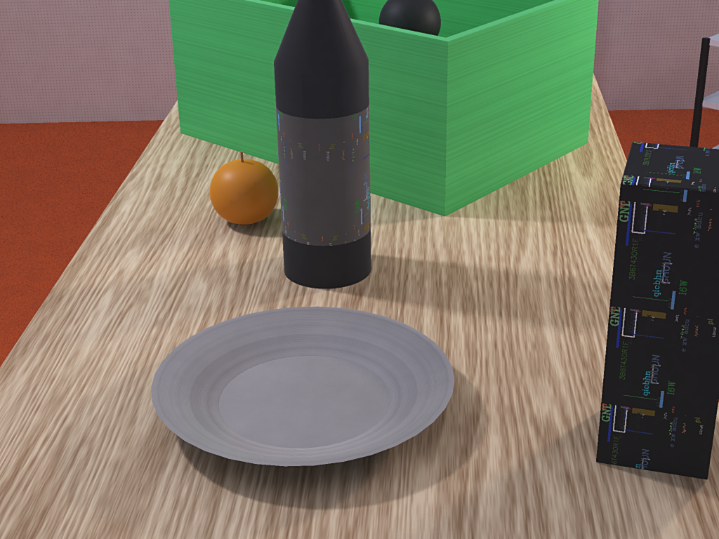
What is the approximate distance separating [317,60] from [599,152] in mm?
466

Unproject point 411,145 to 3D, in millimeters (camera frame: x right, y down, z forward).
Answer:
(49, -118, 1116)

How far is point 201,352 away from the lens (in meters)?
0.86

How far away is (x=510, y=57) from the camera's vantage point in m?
1.13

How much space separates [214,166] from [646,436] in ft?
2.12

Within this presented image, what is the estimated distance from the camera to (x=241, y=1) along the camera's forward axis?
1.20 metres

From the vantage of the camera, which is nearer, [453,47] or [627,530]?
[627,530]

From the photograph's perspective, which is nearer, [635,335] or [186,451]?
[635,335]

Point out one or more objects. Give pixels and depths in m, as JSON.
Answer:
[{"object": "plate", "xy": [302, 386], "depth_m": 0.841}]

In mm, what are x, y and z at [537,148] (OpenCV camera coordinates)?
(184, -125, 1214)

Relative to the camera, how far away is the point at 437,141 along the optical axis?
1.09 meters

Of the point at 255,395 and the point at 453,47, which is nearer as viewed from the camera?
the point at 255,395

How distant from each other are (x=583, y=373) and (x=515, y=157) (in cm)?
37.8

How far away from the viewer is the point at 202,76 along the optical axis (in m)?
1.28

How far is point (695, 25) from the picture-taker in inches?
155.50

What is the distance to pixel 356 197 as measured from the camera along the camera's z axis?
96.1cm

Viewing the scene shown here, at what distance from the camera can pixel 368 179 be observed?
0.97 meters

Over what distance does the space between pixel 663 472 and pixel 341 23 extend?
415 millimetres
